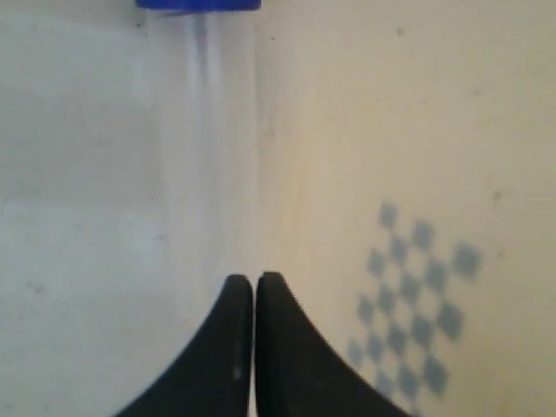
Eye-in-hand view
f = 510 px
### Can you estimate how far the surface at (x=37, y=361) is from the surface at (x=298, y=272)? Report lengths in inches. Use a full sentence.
The Euclidean distance from the surface at (x=298, y=272) to the surface at (x=37, y=361) measures 3.5 in.

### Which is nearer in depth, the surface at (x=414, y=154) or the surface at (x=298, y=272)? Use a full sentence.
Measured from the camera, the closer of the surface at (x=414, y=154) and the surface at (x=298, y=272) is the surface at (x=414, y=154).

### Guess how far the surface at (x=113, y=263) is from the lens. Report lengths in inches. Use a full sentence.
The surface at (x=113, y=263) appears at a camera distance of 6.5 in.

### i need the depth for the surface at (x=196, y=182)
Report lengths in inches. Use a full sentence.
The scene depth at the surface at (x=196, y=182) is 6.5 in.

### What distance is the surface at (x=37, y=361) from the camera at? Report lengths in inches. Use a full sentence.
In this image, the depth of the surface at (x=37, y=361) is roughly 6.6 in.

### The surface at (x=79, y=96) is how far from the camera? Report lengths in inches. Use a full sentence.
The photo places the surface at (x=79, y=96) at a depth of 5.7 in.

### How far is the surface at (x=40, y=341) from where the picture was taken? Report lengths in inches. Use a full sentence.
The estimated depth of the surface at (x=40, y=341) from the camera is 6.6 in.

